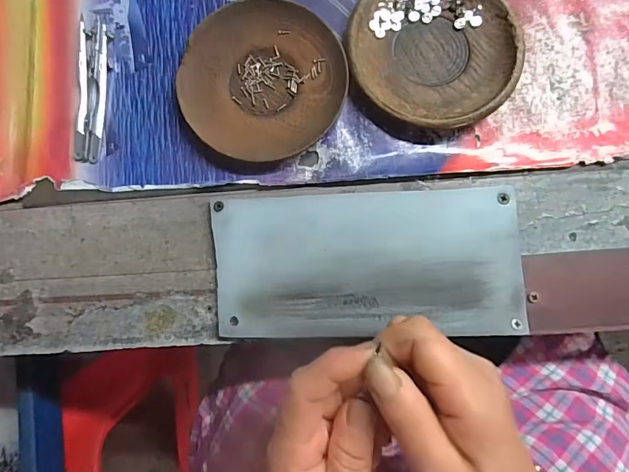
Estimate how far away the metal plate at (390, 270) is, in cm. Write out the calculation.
Endpoints: (216, 275), (521, 260)
Real size ~ 20.3 cm
Size in the image = sqrt((521 - 216)**2 + (275 - 260)**2) = 305 px
Focal length ~ 420 px
Depth = focal length * real size / size in the image = 420 * 20.3 / 305 = 28.0 cm
